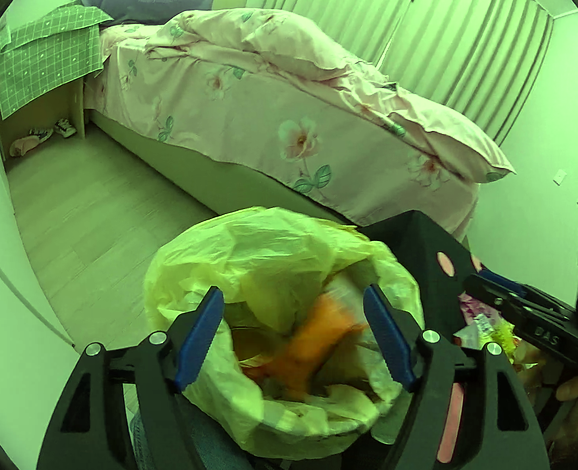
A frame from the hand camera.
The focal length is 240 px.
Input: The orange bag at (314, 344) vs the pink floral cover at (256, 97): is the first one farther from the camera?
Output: No
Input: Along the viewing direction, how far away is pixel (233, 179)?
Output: 72.0 centimeters
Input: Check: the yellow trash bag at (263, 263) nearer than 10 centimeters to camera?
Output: No
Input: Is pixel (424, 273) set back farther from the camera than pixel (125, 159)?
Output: No
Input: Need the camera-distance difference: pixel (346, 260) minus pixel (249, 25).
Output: -20.1 centimeters
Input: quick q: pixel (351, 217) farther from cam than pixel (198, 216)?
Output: No
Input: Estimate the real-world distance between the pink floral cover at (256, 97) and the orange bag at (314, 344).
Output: 58.0 centimeters
